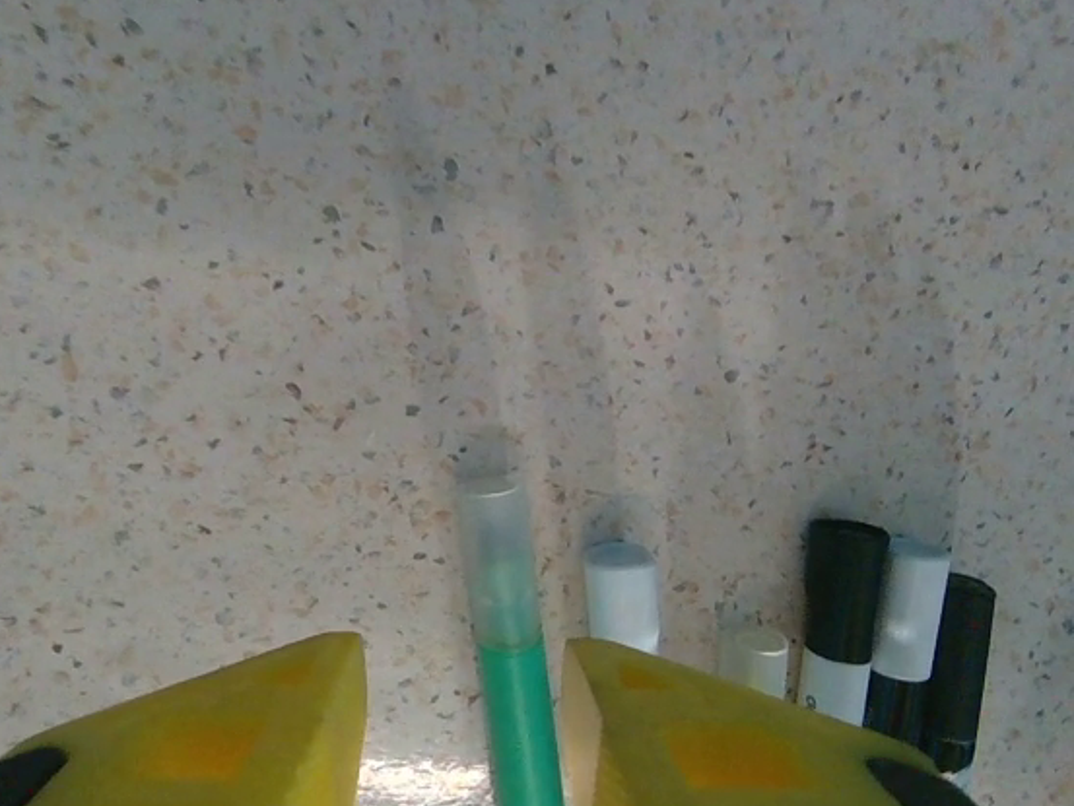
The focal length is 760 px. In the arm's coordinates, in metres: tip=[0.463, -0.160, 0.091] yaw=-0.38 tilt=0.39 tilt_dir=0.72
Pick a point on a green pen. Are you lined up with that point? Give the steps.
Green pen: at (521, 750)
Where the gripper would land: (401, 509)
Error right in the picture ≈ 0.025 m
Error up in the picture ≈ -0.055 m
Picture right, in the arm's axes = (cos(yaw), sin(yaw)) = (cos(-0.38), sin(-0.38)) = (0.929, -0.371)
Picture up, in the arm's axes = (-sin(yaw), cos(yaw)) = (0.371, 0.929)
Move = error right × picture right + error up × picture up = 0.025 × (0.929, -0.371) + (-0.055) × (0.371, 0.929) = (0.003, -0.060) m
Target = tip + move = (0.463, -0.160) + (0.003, -0.060) = (0.466, -0.220) m
Distance to move = √(0.003² + (-0.060)²) = 0.060 m
Lined up (within 0.02 m)? 0.060 ≥ 0.02, so no
